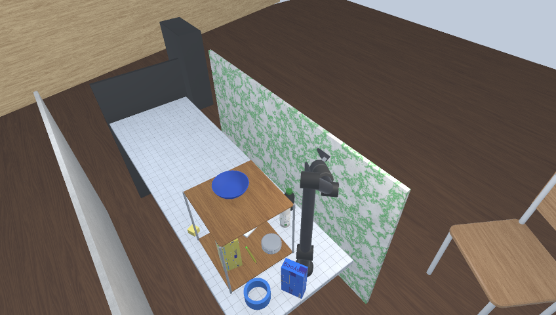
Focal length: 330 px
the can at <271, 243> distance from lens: 1.36 m
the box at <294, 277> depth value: 1.14 m
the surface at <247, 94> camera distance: 2.03 m
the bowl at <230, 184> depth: 1.23 m
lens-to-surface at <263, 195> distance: 1.20 m
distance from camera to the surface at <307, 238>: 1.17 m
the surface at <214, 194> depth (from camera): 1.20 m
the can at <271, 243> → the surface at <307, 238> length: 0.24 m
